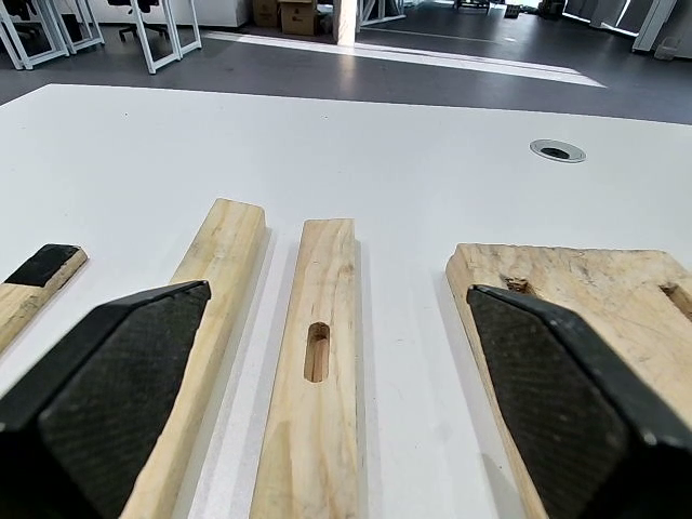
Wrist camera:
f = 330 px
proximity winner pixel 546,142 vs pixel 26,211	pixel 26,211
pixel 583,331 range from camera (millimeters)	62
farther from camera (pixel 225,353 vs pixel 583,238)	pixel 583,238
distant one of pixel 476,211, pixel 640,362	pixel 476,211
